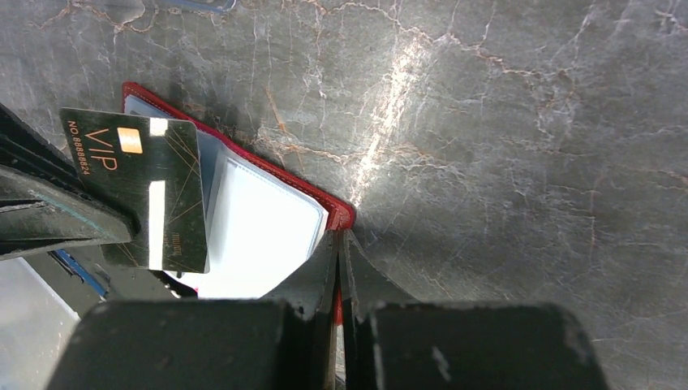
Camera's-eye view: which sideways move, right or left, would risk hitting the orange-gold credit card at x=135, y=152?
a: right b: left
b: left
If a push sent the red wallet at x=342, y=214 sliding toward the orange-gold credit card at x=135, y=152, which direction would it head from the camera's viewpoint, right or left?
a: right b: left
b: left
